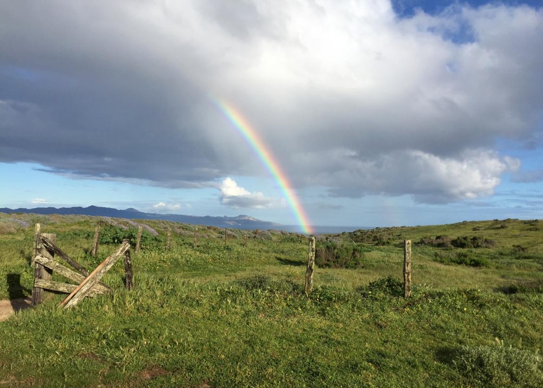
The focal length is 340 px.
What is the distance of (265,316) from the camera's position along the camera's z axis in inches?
405

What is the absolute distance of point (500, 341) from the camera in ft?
29.3

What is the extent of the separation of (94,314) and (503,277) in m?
24.5

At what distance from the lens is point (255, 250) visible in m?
31.0

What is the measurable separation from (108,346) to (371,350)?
603cm

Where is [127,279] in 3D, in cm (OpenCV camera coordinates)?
(-504, 299, 1173)

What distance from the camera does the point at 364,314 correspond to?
10.9 meters

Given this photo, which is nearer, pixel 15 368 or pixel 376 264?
pixel 15 368

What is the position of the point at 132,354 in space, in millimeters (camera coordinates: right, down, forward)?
(-2884, 3348, 6984)

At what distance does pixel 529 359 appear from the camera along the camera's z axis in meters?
7.14

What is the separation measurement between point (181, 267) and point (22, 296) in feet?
33.9

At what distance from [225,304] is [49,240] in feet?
19.1

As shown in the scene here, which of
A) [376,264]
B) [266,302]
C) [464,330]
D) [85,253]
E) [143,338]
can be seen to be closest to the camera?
[143,338]

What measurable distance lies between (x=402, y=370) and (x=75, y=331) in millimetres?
7627

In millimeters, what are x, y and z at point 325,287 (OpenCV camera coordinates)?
(2243, 3861, 13922)

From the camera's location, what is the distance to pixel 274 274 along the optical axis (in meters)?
19.5

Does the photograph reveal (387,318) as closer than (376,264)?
Yes

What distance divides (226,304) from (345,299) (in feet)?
14.4

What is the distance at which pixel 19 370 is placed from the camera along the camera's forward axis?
6.14 m

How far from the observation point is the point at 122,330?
8.39 meters

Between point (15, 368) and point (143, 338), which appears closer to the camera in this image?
point (15, 368)

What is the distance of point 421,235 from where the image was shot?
65.2m

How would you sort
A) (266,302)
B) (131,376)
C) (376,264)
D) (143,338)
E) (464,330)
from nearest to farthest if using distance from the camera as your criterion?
(131,376) < (143,338) < (464,330) < (266,302) < (376,264)
